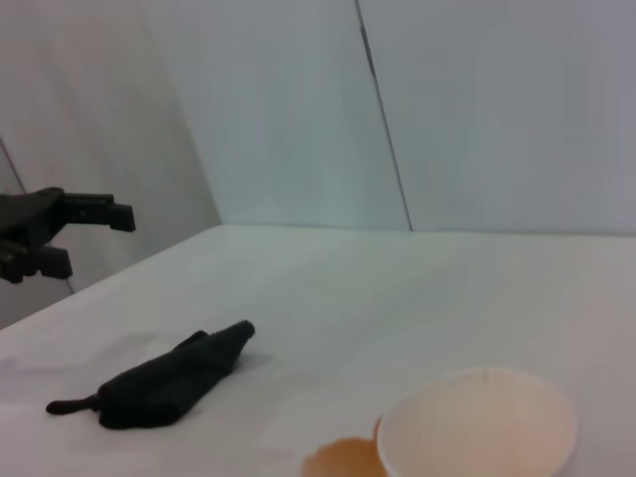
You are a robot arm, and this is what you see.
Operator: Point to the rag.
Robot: (160, 384)
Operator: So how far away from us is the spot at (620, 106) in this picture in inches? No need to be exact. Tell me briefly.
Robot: The spot at (620, 106) appears at a camera distance of 19 inches.
